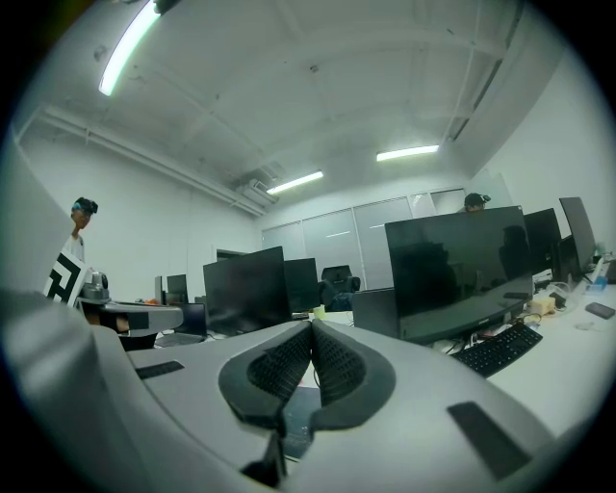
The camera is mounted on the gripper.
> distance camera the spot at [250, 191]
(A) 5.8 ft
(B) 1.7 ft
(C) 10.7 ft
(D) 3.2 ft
(C) 10.7 ft
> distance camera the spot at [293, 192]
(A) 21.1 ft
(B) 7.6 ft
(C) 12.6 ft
(C) 12.6 ft
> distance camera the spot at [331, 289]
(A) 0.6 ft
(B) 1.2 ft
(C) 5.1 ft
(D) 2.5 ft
(C) 5.1 ft
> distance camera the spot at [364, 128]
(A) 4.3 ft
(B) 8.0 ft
(B) 8.0 ft
